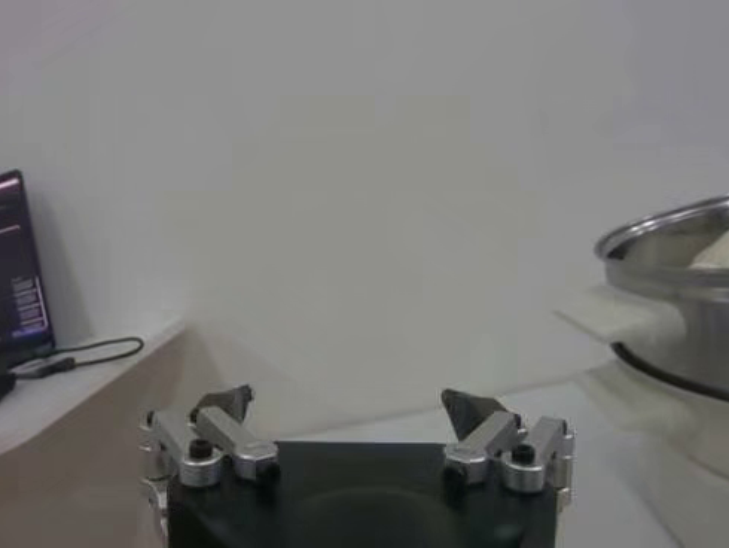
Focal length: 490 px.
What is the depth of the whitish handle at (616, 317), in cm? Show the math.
Physical span ≈ 8.0 cm
Opposite edges: (564, 302), (681, 336)
Span in pixels = √((681 − 564)² + (336 − 302)²) = 122 px
Distance = focal length × physical span / span in pixels = 490 × 8.0 / 122 = 32.1 cm
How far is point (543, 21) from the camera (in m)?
0.573
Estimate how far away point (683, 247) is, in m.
0.406
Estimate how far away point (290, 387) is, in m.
0.683
